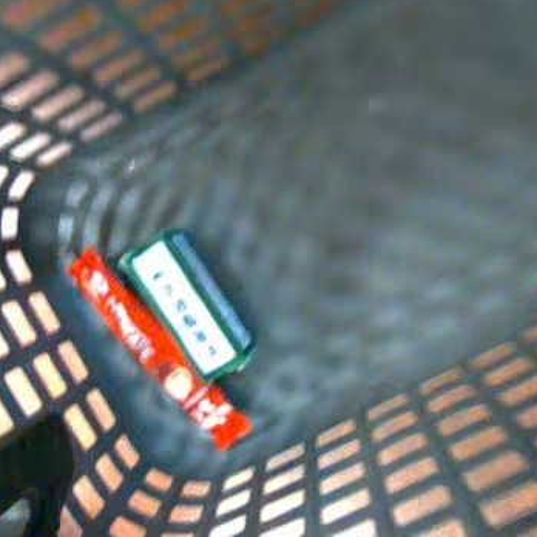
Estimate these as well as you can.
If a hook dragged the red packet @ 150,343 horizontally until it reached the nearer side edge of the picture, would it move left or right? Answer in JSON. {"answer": "left"}
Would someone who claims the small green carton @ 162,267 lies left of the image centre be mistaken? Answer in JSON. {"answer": "no"}
